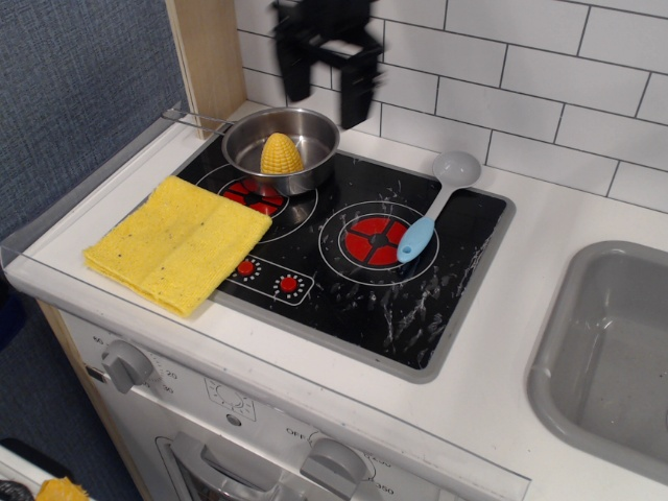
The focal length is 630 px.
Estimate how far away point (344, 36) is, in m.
0.412
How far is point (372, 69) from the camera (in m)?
0.413
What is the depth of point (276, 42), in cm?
45.3
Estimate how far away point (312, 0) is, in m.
0.410
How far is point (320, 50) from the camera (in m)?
0.439
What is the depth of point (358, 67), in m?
0.411
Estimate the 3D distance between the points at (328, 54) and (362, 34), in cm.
3.1
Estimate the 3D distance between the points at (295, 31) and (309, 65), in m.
0.028
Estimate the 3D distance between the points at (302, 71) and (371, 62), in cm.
7.9
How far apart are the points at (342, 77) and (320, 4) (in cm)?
4.7
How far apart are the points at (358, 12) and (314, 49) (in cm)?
3.9
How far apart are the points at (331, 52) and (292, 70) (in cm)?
4.1
